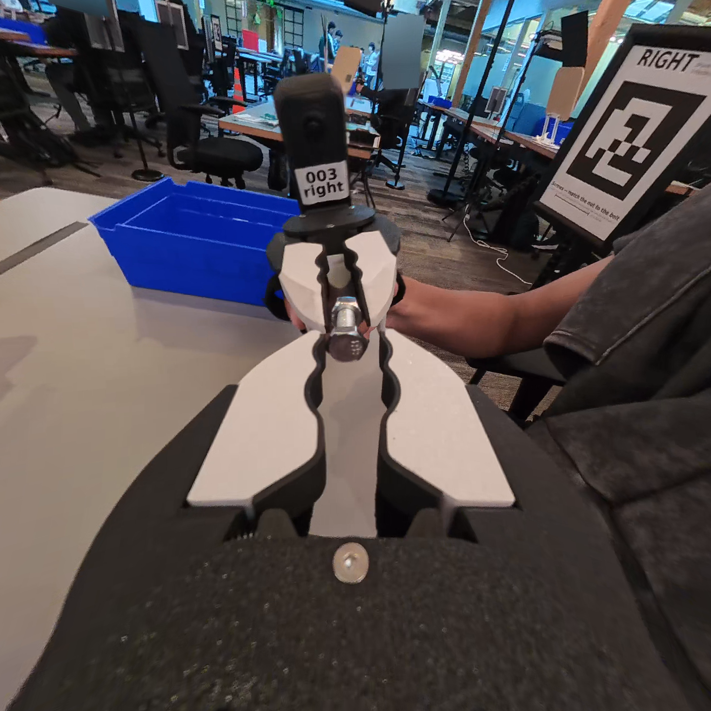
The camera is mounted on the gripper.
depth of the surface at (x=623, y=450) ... 277 mm
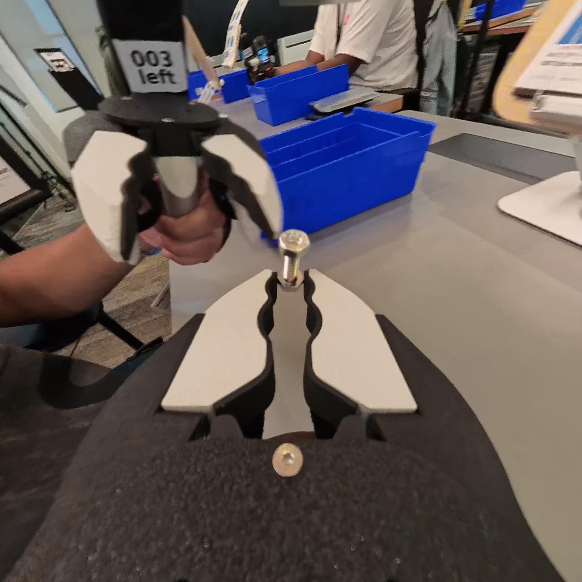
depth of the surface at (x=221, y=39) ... 2863 mm
